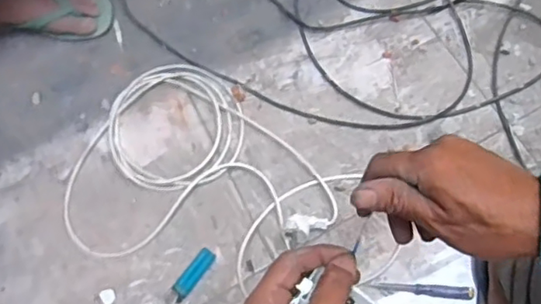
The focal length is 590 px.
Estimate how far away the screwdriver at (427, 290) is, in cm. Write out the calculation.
Edge pixels: (366, 285), (474, 294)
Actual span across the line of sight ~ 14.5 cm
Span in the image = sqrt((474 - 366)**2 + (294 - 285)**2) = 108 px
Distance = focal length * actual span / span in the image = 590 * 14.5 / 108 = 79.2 cm
